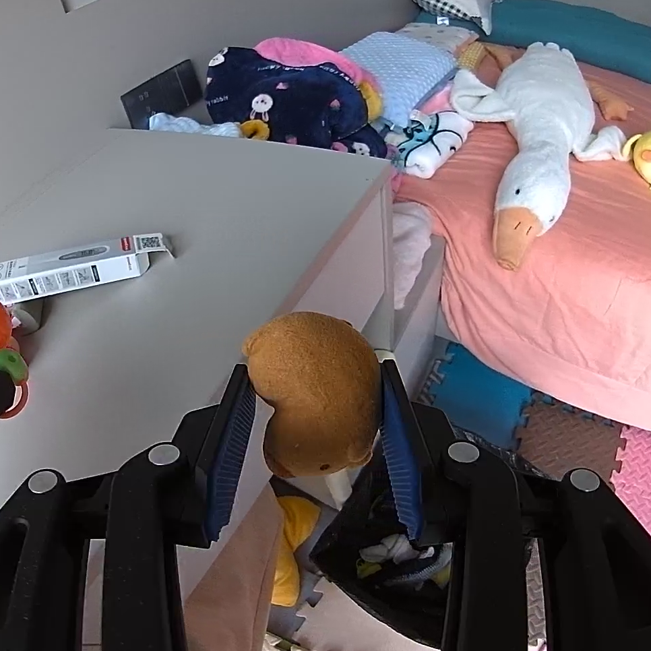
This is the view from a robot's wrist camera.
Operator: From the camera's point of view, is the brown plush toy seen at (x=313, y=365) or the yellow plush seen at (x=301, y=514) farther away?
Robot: The yellow plush
